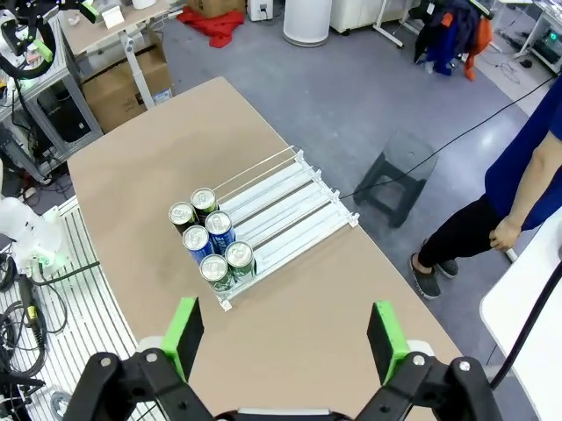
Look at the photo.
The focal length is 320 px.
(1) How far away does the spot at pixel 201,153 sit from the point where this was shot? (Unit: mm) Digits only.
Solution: 853
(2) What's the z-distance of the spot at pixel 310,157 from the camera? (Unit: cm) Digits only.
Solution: 193.8
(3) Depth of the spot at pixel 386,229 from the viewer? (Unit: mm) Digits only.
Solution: 1758
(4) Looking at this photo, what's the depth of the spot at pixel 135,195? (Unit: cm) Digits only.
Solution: 79.2
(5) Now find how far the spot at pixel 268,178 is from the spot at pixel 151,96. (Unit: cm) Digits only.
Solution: 161.4
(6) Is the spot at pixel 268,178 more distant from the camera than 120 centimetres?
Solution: no
